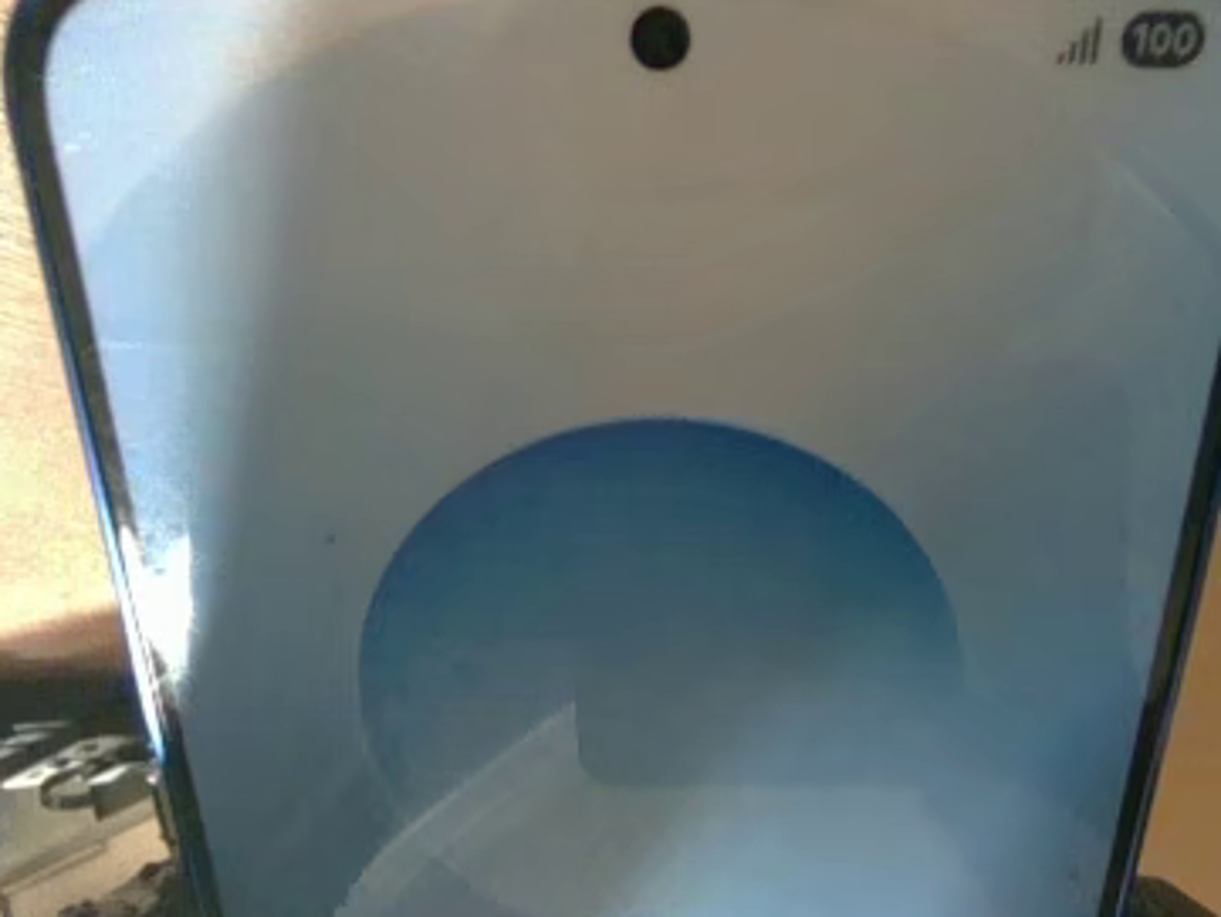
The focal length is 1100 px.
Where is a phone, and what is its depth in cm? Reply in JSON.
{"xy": [661, 279], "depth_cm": 6.7}
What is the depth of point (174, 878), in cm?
8.5
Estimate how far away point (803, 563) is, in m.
0.075
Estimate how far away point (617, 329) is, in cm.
6.8
